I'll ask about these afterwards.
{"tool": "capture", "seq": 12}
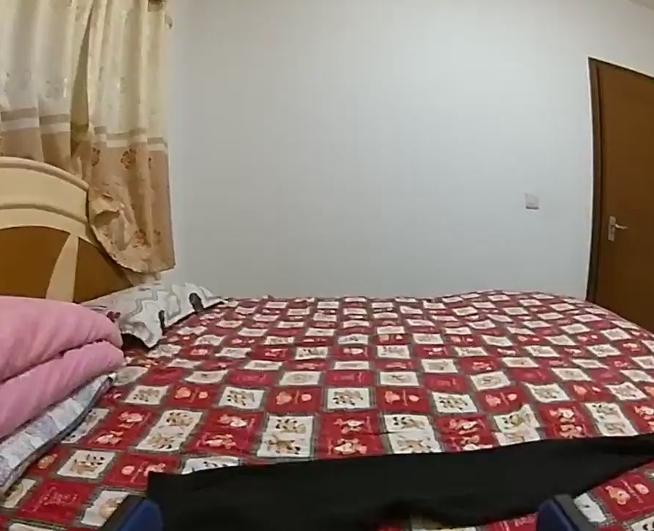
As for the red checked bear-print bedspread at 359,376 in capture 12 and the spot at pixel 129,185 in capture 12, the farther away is the spot at pixel 129,185 in capture 12.
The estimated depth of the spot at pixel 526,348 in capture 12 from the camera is 107 cm.
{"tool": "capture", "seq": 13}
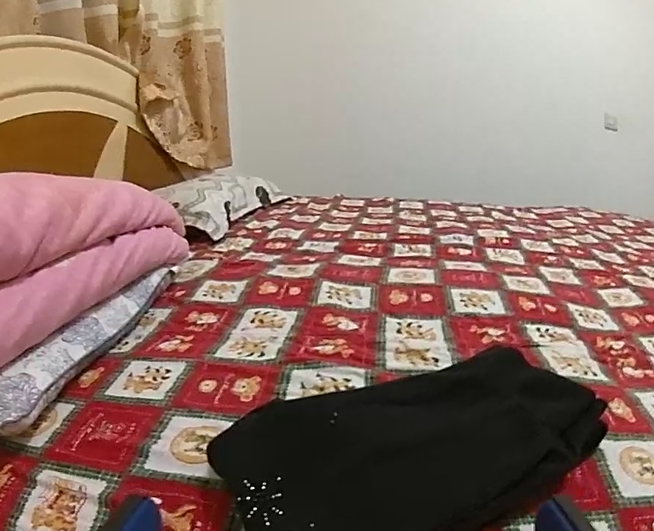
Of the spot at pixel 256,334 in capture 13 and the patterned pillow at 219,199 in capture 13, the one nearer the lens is the spot at pixel 256,334 in capture 13.
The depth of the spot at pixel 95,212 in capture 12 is 138 cm.
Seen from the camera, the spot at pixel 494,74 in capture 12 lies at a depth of 246 cm.
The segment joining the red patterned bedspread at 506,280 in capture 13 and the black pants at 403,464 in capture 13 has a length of 52 cm.
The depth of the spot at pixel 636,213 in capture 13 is 224 cm.
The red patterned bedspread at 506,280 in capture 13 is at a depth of 72 cm.
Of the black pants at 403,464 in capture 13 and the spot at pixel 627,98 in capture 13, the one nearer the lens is the black pants at 403,464 in capture 13.
